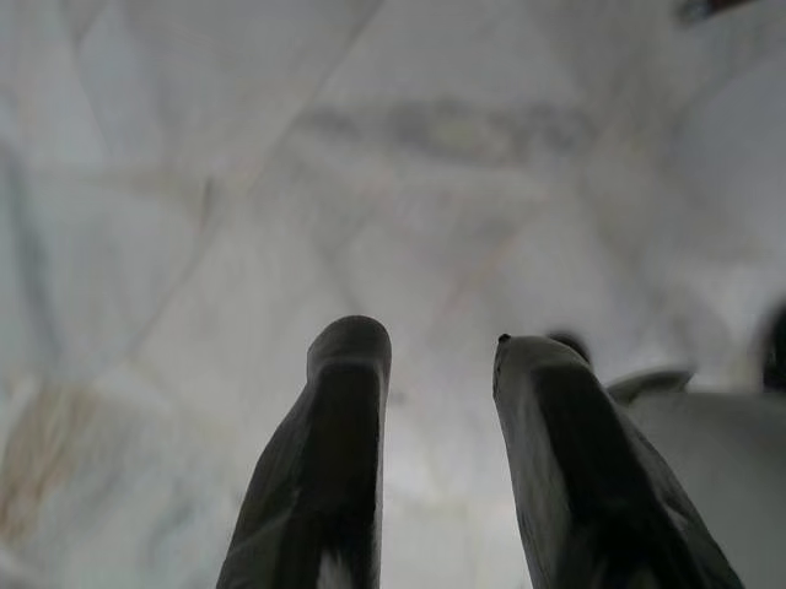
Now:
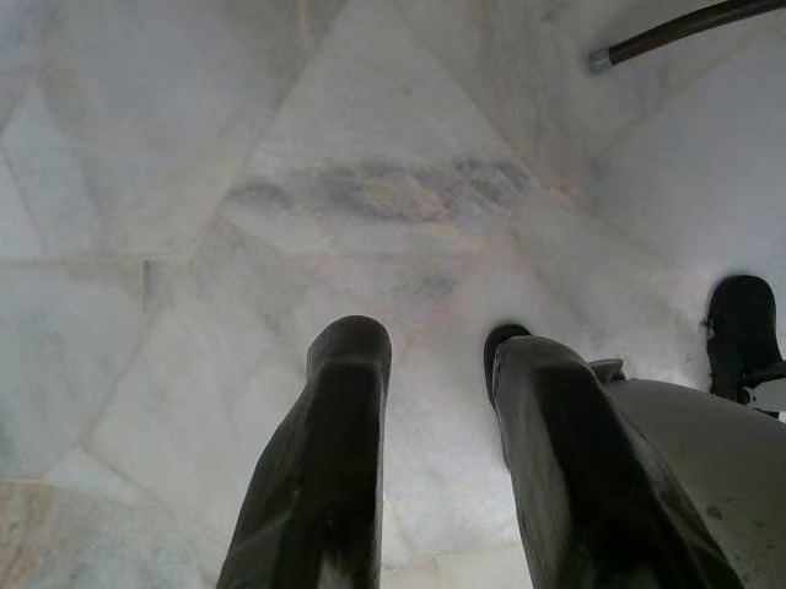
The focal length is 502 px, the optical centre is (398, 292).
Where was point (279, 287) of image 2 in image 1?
[337, 218]
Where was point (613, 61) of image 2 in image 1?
[709, 11]
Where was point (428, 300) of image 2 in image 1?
[486, 244]
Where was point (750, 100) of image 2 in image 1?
out of view
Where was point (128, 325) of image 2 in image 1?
[183, 243]
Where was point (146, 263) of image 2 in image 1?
[208, 182]
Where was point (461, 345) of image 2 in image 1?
[514, 293]
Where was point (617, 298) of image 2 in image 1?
[680, 261]
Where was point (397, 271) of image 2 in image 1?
[458, 212]
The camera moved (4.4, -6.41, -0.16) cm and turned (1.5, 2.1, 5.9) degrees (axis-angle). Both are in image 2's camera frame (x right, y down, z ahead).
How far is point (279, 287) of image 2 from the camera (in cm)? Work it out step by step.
Same point in image 1: (337, 218)
Lens distortion: small
With the camera's turn undone = (337, 218) rotated by (-1.5, -2.1, -5.9) degrees = (312, 239)
Shift in y = 239 - 287 = -48 px
Pixels from centre = 239 - 292 = -53 px
Depth = (focal length * move down - pixels from centre * move ahead) / shift = (502 * (-6.41) - (-53) * (-0.16)) / (-48) = (-3217.82 - 8.48) / (-48) = -3226.3 / (-48) = 67.2 cm
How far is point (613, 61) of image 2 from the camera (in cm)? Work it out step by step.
Same point in image 1: (709, 11)
Lens distortion: small
With the camera's turn undone = (709, 11) rotated by (-1.5, -2.1, -5.9) degrees = (651, 5)
Shift in y = 5 - 61 = -56 px
Pixels from centre = 5 - 292 = -287 px
Depth = (focal length * move down - pixels from centre * move ahead) / shift = (502 * (-6.41) - (-287) * (-0.16)) / (-56) = (-3217.82 - 45.92) / (-56) = -3263.74 / (-56) = 58.3 cm
